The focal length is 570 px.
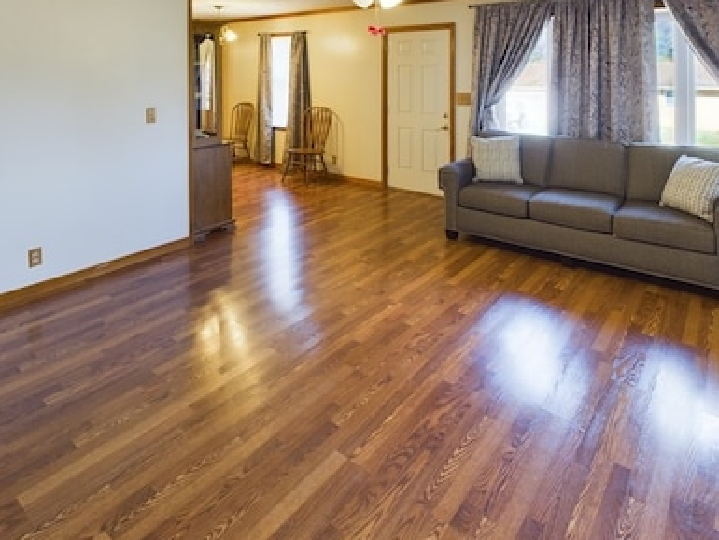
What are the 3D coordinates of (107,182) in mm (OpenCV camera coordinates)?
(-1915, -677, 4228)

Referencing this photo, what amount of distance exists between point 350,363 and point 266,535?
1153 millimetres

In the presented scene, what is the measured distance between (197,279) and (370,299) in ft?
4.41

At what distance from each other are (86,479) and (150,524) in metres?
0.38

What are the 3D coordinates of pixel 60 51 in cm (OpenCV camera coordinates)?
(-204, -150, 373)

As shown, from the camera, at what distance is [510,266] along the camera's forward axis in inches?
174

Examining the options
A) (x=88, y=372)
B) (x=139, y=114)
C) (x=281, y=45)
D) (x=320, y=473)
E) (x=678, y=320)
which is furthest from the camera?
(x=281, y=45)

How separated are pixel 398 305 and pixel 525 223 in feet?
4.98

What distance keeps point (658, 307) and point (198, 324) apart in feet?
9.46

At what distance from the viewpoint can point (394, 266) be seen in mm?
4384

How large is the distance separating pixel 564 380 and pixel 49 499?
7.34ft

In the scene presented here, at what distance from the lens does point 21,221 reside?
12.3 feet

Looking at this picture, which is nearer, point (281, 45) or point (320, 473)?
point (320, 473)

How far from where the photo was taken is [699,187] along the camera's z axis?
381 centimetres

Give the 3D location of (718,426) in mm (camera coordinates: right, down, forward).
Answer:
(1497, 646, 2434)

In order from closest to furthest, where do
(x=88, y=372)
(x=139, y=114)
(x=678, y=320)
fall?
(x=88, y=372) → (x=678, y=320) → (x=139, y=114)

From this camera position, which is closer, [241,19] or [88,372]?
[88,372]

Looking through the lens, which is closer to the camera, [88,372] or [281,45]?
[88,372]

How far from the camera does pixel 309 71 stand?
300 inches

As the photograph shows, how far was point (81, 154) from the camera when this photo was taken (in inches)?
158

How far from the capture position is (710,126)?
180 inches

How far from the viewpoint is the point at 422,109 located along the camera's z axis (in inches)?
257

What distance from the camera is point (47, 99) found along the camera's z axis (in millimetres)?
3733
